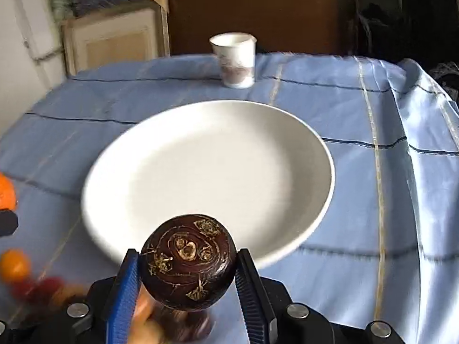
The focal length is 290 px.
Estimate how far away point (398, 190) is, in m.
0.245
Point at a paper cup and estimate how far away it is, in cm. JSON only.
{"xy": [235, 48], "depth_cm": 42.0}
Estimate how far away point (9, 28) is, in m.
1.117
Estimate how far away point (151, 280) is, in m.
0.108
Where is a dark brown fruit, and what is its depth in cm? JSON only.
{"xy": [186, 269], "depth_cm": 10.7}
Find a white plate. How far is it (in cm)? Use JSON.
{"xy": [250, 166], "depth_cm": 31.8}
